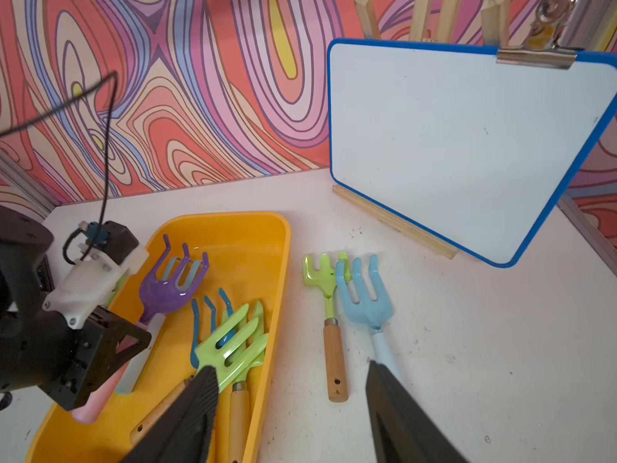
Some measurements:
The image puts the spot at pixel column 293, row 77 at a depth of 0.49 m.
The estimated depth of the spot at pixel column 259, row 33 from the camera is 0.45 m.
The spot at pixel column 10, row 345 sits 0.18 m from the camera.
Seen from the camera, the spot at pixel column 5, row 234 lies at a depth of 0.16 m.
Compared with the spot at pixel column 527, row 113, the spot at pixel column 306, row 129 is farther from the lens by 0.32 m.
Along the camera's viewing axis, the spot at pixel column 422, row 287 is 0.38 m out.
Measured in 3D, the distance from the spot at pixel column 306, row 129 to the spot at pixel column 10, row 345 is 0.52 m.
